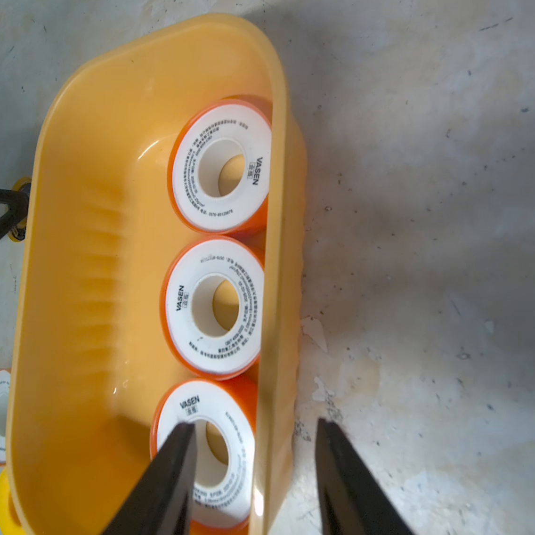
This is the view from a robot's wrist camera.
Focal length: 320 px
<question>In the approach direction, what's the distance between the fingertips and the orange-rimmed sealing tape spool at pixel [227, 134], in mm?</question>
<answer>~120 millimetres</answer>
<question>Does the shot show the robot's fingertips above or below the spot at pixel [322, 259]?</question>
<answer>below</answer>
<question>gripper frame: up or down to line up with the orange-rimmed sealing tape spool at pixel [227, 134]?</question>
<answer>up</answer>
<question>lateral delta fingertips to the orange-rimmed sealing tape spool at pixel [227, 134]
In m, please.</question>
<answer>left 0.011 metres</answer>
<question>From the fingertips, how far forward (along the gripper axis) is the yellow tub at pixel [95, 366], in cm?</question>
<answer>~9.5 centimetres</answer>
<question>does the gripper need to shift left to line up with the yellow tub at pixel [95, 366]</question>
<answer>yes</answer>
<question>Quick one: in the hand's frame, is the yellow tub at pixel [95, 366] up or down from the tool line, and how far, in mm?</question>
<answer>down 64 millimetres</answer>
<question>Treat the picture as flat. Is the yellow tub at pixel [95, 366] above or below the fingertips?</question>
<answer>above</answer>
